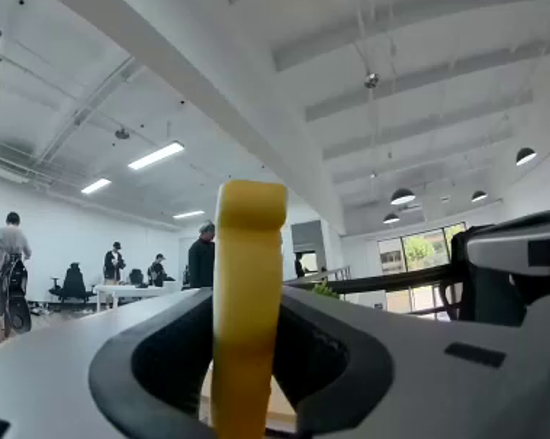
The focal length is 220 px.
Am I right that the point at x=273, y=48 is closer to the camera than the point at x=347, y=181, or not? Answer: yes
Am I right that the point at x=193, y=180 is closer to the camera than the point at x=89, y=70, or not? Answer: no
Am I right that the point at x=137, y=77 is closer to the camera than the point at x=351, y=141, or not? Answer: yes
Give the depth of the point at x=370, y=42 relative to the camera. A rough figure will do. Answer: ~2.4 metres
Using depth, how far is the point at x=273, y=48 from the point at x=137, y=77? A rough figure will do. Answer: ~2.0 metres
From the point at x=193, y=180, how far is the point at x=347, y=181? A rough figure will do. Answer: ~4.5 metres
